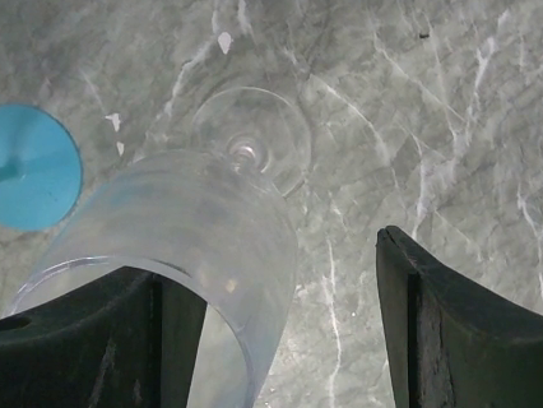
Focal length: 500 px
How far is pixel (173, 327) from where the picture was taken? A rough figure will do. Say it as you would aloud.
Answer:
one hundred twenty millimetres
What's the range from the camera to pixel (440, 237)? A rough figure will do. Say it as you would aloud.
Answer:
two hundred eighty-one millimetres
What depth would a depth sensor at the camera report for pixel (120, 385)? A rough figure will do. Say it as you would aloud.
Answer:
eighty-nine millimetres
